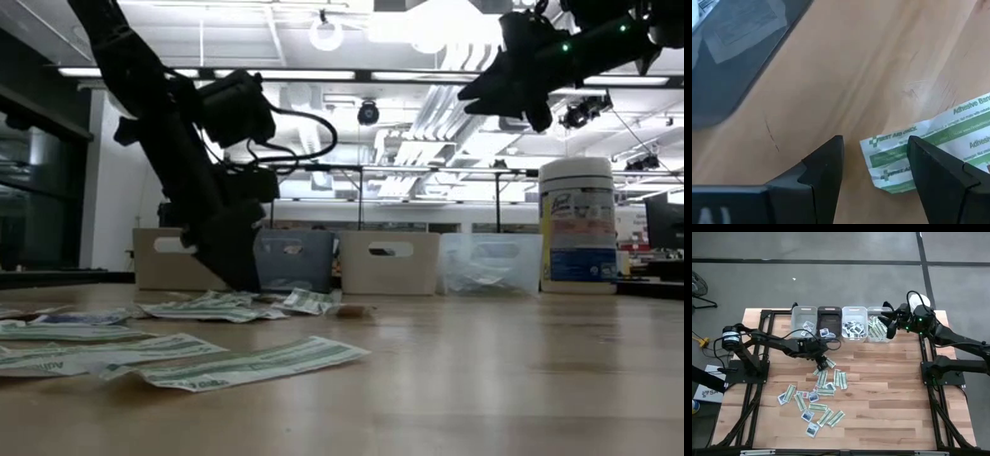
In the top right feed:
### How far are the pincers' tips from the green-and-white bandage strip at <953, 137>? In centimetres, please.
3.9

